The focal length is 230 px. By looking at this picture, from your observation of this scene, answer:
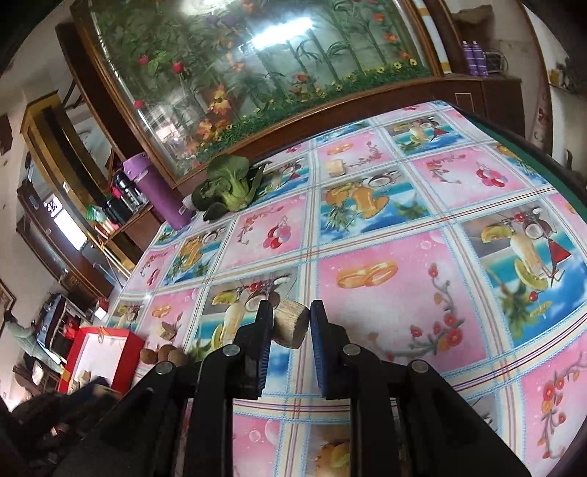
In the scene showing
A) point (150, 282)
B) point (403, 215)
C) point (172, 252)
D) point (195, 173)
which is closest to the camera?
point (403, 215)

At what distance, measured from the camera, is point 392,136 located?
13.68 inches

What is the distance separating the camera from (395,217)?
0.719 ft

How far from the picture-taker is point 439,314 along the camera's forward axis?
0.132 m

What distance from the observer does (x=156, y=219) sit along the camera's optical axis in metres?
1.350

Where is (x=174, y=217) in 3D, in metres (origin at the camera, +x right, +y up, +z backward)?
(-0.284, 0.077, -0.497)

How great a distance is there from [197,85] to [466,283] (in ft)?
4.774

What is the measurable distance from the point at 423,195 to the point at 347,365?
22.4 centimetres

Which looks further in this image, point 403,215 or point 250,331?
point 403,215

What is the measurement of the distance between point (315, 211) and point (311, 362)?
19.3 centimetres

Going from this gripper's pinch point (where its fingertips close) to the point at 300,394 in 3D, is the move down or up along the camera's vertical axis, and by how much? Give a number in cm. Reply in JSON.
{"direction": "down", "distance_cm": 6.8}

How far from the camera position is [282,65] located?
3.046 ft

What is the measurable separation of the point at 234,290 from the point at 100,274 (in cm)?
389.7

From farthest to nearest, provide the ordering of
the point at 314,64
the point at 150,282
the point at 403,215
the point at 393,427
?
the point at 314,64, the point at 150,282, the point at 403,215, the point at 393,427

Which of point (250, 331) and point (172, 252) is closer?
point (250, 331)

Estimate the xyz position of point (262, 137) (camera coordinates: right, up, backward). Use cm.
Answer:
(-15.5, 60.5, -111.6)

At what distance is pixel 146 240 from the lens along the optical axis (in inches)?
58.54

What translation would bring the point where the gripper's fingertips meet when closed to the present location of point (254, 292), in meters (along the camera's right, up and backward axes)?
(-0.040, -0.010, -0.106)

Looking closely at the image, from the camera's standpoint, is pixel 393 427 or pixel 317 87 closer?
pixel 393 427

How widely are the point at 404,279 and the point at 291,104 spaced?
122.7 cm

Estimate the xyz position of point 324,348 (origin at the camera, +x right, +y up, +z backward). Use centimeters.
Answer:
(1.3, -4.0, -8.2)

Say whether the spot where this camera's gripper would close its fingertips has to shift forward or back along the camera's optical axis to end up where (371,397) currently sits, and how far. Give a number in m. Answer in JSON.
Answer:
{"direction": "back", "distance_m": 0.075}

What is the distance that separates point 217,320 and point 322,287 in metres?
0.120

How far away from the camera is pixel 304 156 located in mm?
439

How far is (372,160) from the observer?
1.075ft

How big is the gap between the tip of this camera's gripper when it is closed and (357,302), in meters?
0.068

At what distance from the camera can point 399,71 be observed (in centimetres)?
84.5
